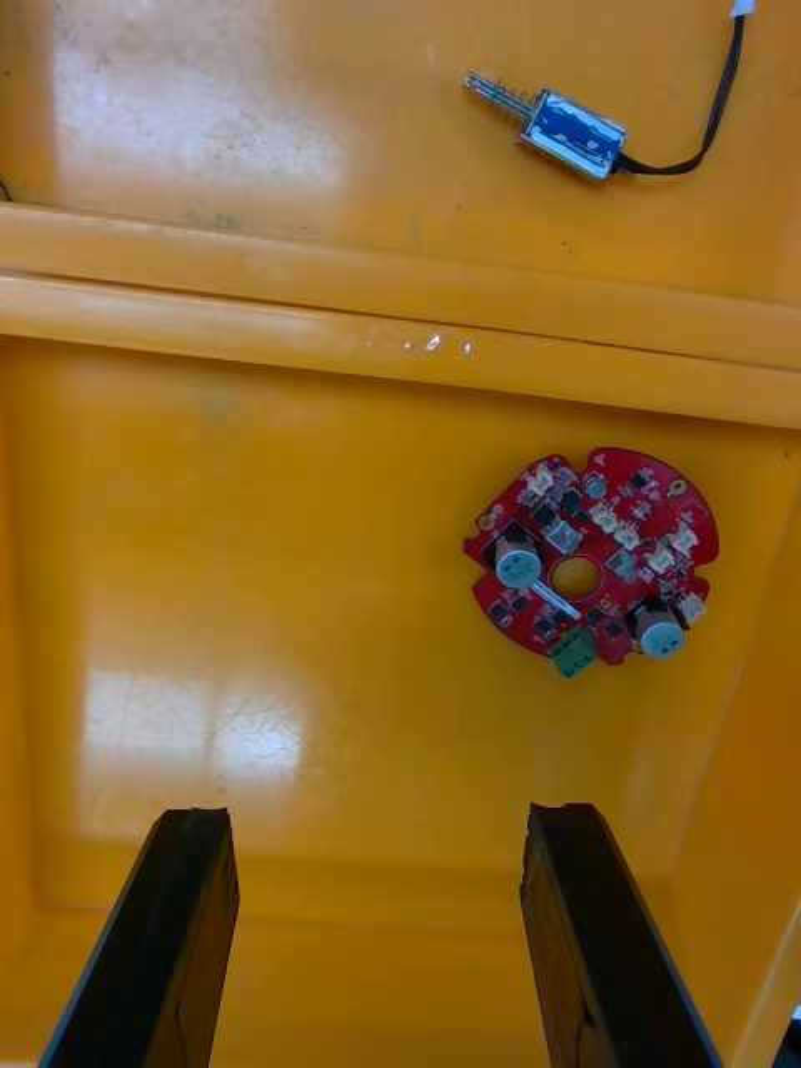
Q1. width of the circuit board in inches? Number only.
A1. 3.6

